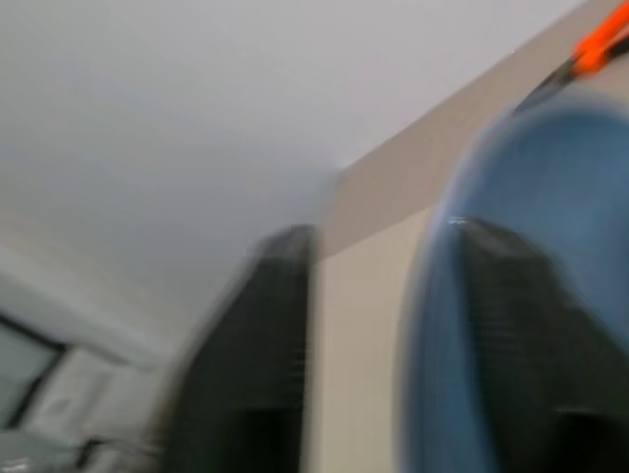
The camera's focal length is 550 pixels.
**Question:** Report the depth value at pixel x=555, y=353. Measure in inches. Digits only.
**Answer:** 2.6

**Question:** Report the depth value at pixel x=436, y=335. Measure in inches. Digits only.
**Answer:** 3.7

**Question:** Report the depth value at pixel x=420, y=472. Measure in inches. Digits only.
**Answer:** 3.5

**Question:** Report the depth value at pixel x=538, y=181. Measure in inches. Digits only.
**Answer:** 5.5

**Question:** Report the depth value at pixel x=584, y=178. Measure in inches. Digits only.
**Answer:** 6.1

